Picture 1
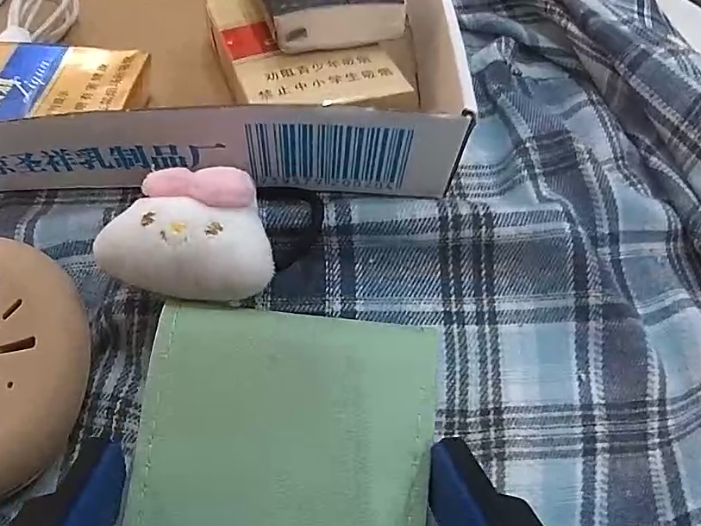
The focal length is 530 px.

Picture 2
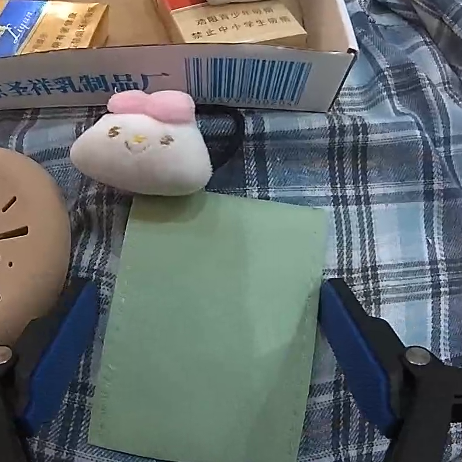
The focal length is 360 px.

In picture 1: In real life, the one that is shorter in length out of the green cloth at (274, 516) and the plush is the plush.
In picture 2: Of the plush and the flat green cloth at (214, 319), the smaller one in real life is the plush.
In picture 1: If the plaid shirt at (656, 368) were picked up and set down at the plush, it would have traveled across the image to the left.
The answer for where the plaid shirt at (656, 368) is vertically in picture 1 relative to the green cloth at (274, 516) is up.
